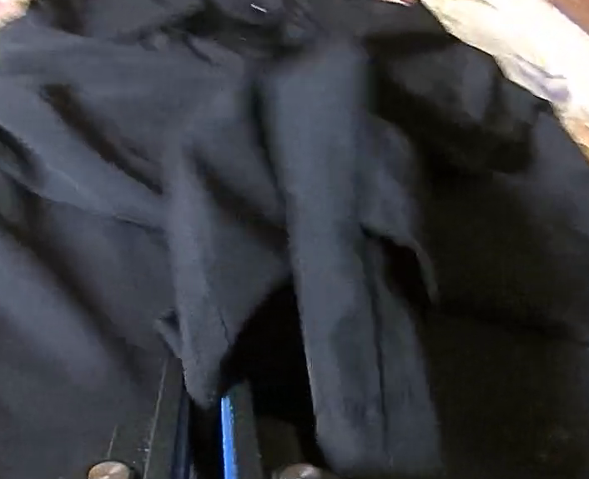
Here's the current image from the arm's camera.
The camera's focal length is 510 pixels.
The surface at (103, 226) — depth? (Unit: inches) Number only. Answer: 9.2
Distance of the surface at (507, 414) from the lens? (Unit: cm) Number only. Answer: 20.1
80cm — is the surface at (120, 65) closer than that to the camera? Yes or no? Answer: Yes.
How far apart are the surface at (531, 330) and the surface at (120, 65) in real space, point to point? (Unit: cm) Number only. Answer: 29.4
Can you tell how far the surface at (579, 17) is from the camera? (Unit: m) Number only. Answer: 0.606
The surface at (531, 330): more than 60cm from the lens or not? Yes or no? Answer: No.
